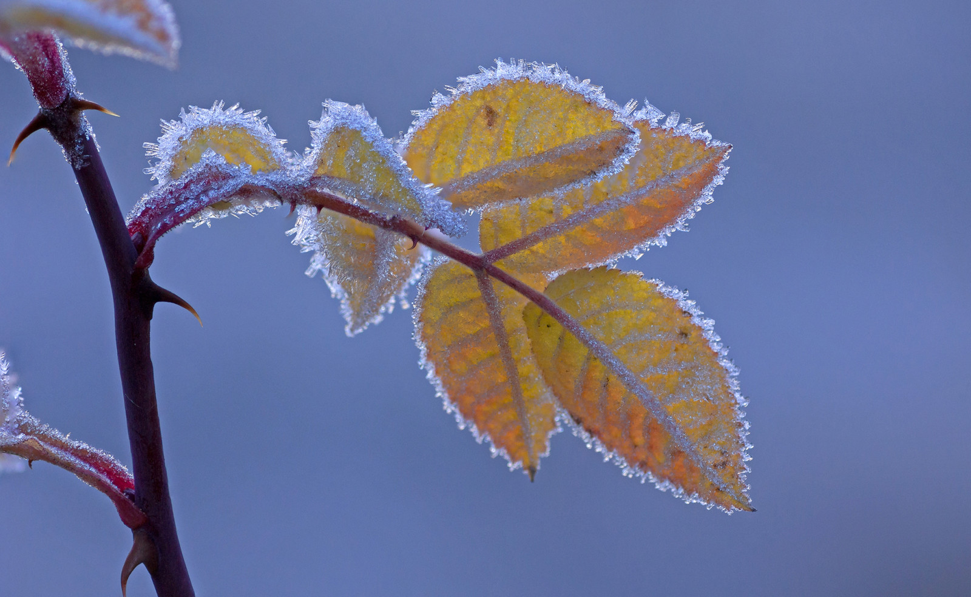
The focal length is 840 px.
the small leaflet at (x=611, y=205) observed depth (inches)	3.4
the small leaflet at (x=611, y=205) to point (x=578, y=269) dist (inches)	0.3
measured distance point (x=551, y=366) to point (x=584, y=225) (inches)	0.6
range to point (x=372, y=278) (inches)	3.4
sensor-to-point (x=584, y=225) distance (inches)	3.4
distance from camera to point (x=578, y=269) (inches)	3.4
